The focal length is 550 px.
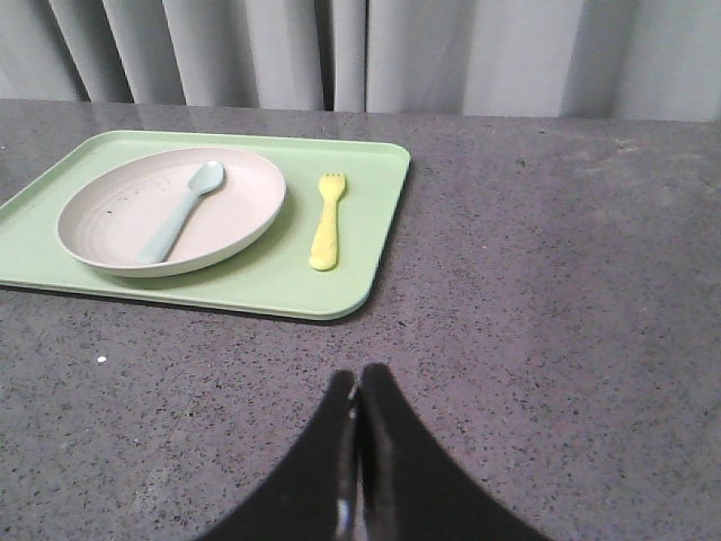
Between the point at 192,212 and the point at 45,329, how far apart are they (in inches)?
6.27

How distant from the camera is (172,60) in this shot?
2.474 ft

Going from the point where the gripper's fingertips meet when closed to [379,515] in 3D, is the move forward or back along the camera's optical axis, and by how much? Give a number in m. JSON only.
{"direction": "back", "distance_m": 0.049}

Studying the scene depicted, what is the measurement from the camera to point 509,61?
633 millimetres

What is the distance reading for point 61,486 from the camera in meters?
0.315

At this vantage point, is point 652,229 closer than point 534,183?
Yes

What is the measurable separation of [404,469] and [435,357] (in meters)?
0.301

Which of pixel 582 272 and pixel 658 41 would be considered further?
pixel 658 41

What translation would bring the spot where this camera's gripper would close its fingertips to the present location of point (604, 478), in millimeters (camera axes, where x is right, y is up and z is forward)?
(128, -85, 181)

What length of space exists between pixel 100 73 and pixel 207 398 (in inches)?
23.25

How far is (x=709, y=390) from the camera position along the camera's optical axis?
0.336 metres

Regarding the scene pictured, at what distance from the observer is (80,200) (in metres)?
0.511

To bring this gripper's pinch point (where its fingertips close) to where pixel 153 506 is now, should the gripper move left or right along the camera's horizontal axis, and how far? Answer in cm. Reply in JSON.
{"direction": "left", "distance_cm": 11.3}

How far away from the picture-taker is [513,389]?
34.6 cm

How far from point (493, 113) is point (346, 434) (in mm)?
647

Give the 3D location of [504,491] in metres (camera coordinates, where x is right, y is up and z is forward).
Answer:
(0.078, -0.124, 0.296)

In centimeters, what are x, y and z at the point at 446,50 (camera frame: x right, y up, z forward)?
(10.4, 24.0, 64.7)

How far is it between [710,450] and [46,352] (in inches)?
16.77

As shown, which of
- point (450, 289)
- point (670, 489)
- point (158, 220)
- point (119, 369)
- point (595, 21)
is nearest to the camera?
point (670, 489)

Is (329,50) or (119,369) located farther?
(329,50)

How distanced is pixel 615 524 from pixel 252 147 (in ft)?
1.634

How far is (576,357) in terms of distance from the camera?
0.363 metres

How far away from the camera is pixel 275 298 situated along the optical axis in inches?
16.68

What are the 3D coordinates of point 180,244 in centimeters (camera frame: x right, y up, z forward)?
(-15.1, 1.2, 47.8)

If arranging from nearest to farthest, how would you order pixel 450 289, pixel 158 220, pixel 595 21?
1. pixel 450 289
2. pixel 158 220
3. pixel 595 21

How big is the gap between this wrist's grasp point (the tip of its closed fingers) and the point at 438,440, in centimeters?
22.3

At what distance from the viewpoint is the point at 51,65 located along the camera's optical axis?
2.491 feet
